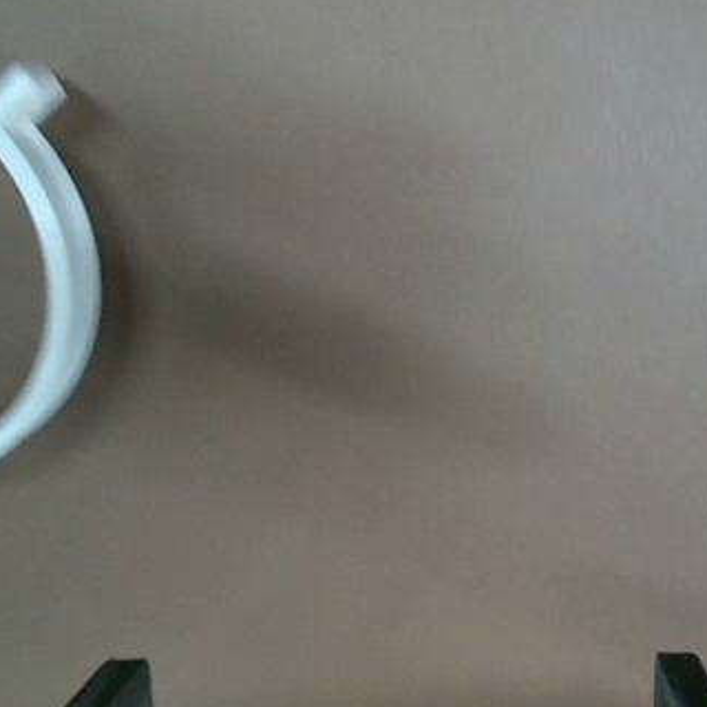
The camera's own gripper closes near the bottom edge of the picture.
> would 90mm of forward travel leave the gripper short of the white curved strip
yes
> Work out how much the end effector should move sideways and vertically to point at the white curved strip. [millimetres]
142 to the left, 130 up
